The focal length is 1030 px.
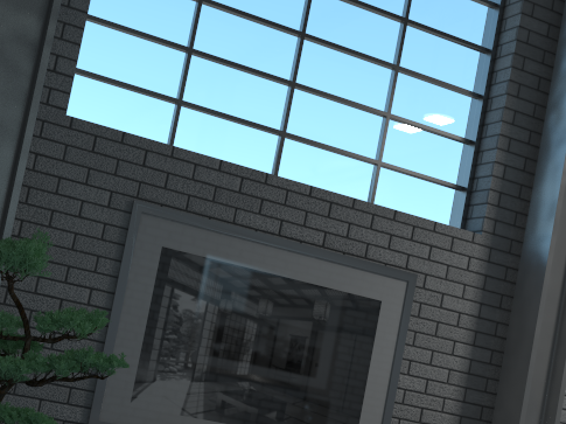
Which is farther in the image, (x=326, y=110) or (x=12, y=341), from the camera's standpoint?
(x=326, y=110)

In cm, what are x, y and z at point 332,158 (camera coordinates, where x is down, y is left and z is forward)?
(-26, -24, 519)

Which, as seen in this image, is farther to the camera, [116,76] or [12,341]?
[116,76]

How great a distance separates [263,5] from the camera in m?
5.08

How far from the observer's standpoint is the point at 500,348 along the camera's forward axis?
210 inches

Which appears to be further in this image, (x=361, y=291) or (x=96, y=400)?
(x=361, y=291)

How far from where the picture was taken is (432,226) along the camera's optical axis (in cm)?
519

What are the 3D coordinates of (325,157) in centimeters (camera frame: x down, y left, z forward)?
(-27, -20, 517)

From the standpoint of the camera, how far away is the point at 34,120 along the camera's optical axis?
4025 millimetres

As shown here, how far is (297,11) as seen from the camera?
5159 millimetres

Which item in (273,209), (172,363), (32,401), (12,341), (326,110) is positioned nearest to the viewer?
(12,341)

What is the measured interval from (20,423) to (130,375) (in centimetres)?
140

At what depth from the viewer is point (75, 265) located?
4.36 meters

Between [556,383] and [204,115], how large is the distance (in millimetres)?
2153

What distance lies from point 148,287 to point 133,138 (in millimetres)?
655

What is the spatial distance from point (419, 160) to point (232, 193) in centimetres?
118

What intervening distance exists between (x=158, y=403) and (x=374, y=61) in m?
2.06

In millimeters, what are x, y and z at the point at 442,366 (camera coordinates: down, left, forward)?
(766, -790, 5165)

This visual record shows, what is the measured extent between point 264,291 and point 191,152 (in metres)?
0.71

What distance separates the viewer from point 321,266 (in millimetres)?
4877

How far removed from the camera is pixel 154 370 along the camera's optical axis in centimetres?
447

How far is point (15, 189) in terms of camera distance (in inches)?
156

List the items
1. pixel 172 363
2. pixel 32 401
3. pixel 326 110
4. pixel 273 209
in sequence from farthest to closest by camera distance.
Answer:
1. pixel 326 110
2. pixel 273 209
3. pixel 172 363
4. pixel 32 401
